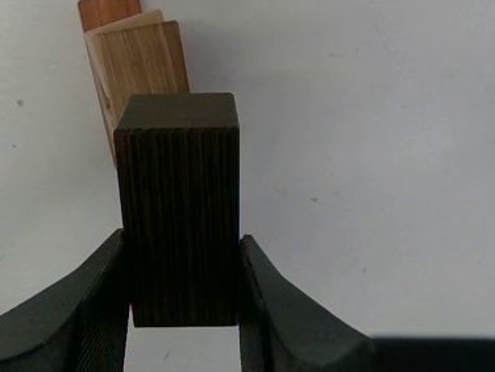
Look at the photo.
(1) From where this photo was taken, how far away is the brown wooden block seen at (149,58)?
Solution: 7.5 inches
